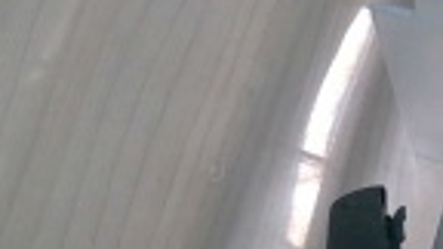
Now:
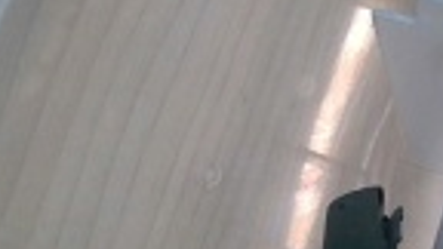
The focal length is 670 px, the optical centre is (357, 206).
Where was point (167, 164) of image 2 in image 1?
[172, 159]
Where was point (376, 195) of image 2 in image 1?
[379, 194]
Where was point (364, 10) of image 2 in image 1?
[364, 4]
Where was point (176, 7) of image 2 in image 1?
[179, 0]
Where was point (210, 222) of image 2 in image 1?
[216, 217]
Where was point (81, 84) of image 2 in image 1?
[85, 79]
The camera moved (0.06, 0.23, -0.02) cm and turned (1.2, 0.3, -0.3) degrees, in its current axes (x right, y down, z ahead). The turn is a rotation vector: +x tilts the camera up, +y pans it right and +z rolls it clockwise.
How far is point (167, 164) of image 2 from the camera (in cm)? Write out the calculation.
In image 1: (172, 159)
Lens distortion: small
With the camera's turn undone = (172, 159) rotated by (-1.2, -0.3, 0.3) degrees = (169, 172)
Shift in y = 172 - 164 = 8 px, too small to triangulate
Depth by eye ≈ 19.0 cm
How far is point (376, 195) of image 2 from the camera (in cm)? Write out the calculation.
In image 1: (379, 194)
Lens distortion: small
With the camera's turn undone = (379, 194) rotated by (-1.2, -0.3, 0.3) degrees = (376, 208)
Shift in y = 208 - 195 = 13 px
Pixels from centre = 208 - 206 = 2 px
Depth = (focal length × move down - pixels from centre × move ahead) / shift = (670 × 0.23 - 2 × (-0.02)) / 13 = (154.1 - (-0.04)) / 13 = 154.14 / 13 = 11.9 cm
